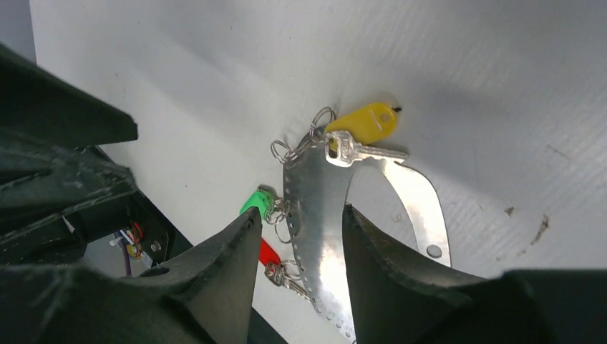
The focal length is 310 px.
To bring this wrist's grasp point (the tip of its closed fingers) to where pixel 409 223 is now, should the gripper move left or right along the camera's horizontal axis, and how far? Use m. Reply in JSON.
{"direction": "right", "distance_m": 0.067}

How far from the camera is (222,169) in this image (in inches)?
11.08

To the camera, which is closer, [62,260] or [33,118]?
[33,118]

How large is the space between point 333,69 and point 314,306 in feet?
0.629

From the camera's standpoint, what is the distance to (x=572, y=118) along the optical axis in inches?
5.29

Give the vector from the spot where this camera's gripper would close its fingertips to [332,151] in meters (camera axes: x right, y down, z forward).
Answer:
(0.020, -0.033, 0.056)

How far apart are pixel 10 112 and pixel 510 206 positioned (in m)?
0.264

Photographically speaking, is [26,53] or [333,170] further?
[26,53]

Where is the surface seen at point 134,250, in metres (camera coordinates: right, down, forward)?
(-0.245, 0.110, 0.445)

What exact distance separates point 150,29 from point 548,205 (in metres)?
0.329

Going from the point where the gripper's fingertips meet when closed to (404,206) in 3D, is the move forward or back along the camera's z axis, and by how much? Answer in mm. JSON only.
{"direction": "forward", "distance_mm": 41}

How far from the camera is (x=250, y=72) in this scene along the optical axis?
0.231 metres

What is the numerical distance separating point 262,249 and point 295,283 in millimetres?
42

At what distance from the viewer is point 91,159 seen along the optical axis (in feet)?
0.456

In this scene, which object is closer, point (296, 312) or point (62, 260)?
point (296, 312)

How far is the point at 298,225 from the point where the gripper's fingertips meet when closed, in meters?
0.099

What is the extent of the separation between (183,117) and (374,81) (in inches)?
7.56

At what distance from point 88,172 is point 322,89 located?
0.137 metres

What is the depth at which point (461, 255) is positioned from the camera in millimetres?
180

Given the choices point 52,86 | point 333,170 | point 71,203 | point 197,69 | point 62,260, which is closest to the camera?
point 71,203

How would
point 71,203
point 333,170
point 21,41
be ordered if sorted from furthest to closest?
1. point 21,41
2. point 333,170
3. point 71,203

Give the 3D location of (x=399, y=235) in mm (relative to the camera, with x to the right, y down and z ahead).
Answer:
(61, 39, 198)

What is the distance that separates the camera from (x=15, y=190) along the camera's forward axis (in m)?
0.128

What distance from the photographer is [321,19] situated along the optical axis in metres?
0.187

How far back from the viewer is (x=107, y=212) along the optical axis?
39.0 cm

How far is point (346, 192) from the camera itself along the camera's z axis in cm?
21.2

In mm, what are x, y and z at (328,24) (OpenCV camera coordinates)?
(15, -90, 185)
